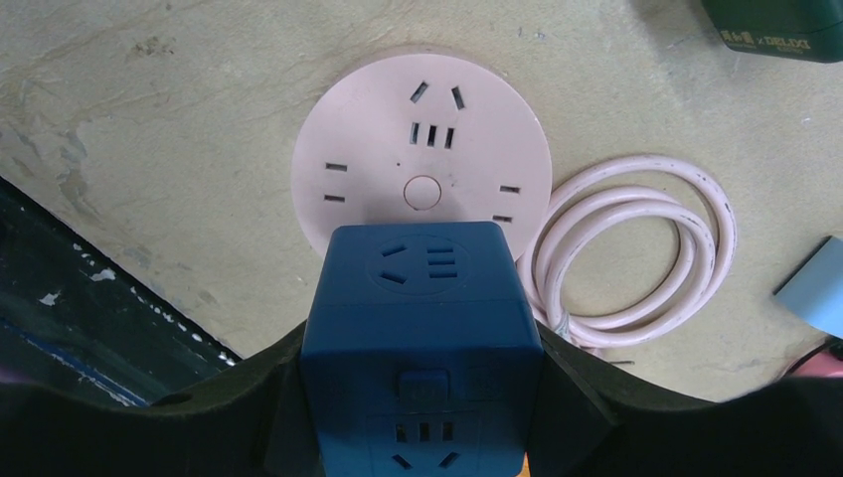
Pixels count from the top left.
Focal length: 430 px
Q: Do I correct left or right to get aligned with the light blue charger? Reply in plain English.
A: I'm going with right.
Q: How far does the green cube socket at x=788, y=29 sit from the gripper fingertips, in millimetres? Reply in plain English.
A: That's about 146 mm.
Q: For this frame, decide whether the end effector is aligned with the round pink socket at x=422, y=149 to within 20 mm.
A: No.
